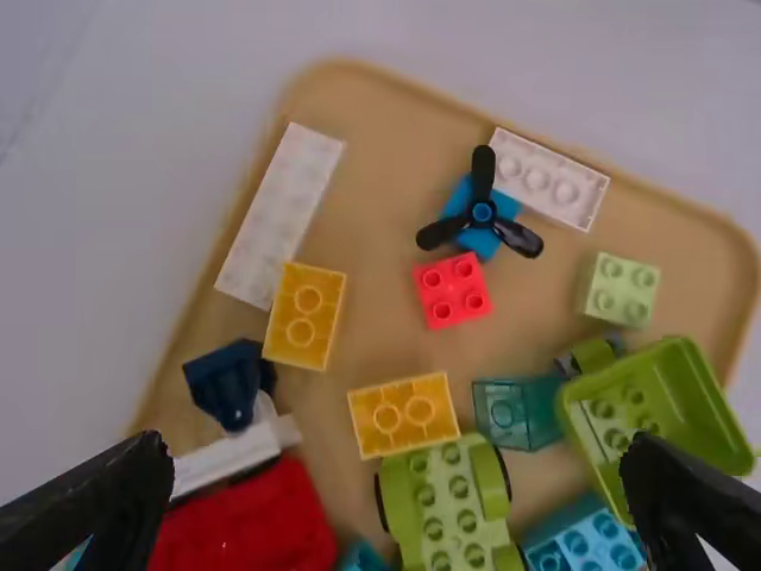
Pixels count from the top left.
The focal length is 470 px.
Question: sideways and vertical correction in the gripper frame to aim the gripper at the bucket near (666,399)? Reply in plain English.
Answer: To line the gripper up with the bucket near (666,399) in its own frame, it should move 0.130m to the right and 0.070m down.

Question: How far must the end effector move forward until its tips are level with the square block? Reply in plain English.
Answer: The remaining forward travel before the fingers are even with the square block is 0.134m.

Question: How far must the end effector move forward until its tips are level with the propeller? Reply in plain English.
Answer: The remaining forward travel before the fingers are even with the propeller is 0.148m.

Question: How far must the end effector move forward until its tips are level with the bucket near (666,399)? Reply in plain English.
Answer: The remaining forward travel before the fingers are even with the bucket is 0.103m.

